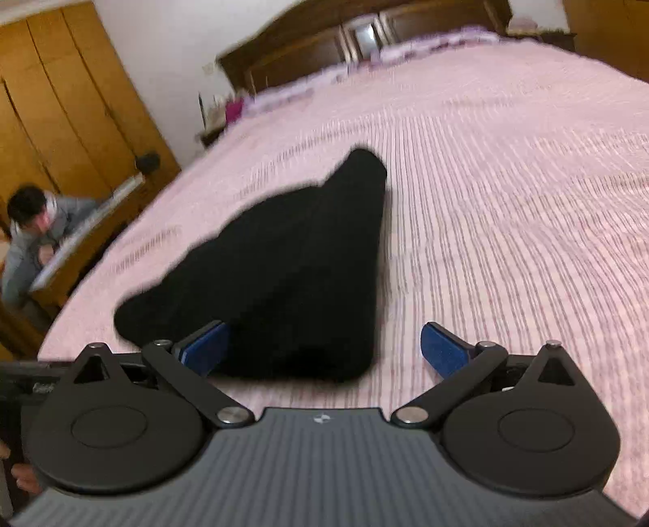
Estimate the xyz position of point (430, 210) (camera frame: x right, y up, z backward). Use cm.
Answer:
(10.9, 5.1, -30.1)

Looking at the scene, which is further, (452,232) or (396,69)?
(396,69)

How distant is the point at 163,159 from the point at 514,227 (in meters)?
2.859

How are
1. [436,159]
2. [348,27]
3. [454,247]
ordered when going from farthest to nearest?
1. [348,27]
2. [436,159]
3. [454,247]

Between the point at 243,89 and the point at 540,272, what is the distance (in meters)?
2.393

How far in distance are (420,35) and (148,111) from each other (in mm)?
2413

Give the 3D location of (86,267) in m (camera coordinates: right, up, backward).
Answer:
(-0.799, -0.027, -0.784)

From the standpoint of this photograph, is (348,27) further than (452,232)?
Yes

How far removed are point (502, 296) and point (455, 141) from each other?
1.006ft

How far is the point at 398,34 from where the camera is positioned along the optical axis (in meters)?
1.551

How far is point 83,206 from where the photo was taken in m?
1.161

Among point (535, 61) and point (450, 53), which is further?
point (450, 53)

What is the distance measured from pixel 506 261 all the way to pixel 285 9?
2.281m

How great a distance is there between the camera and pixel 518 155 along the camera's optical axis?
0.323 meters

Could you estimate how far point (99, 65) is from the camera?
1.703 metres

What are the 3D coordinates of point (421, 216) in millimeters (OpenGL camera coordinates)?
(98, 44, -299)

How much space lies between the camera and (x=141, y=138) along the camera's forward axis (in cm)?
217.2

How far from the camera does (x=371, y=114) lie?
2.192 ft

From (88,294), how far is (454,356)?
0.813 m

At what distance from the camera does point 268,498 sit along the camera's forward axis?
38 millimetres

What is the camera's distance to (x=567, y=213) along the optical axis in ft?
0.734

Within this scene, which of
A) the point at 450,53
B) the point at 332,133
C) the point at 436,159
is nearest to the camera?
the point at 436,159

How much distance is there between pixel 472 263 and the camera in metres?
0.218
